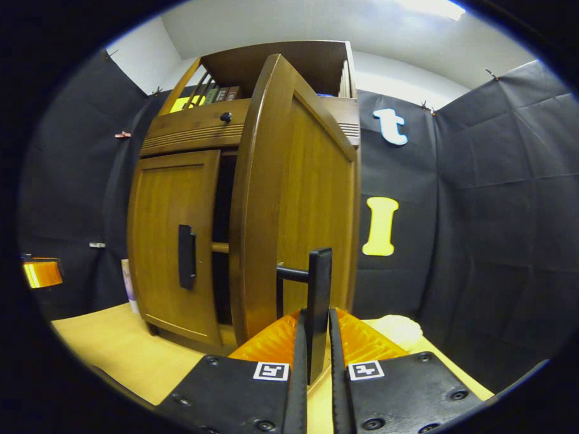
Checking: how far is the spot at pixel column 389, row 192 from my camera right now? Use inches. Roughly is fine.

35 inches.

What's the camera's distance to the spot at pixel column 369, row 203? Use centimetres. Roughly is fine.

91 centimetres.

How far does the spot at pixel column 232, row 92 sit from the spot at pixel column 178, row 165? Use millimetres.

523 millimetres.

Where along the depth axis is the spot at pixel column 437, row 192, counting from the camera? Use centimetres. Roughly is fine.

88 centimetres.

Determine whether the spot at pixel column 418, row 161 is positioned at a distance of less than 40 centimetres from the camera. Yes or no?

No.

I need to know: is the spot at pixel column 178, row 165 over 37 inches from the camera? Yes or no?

No.

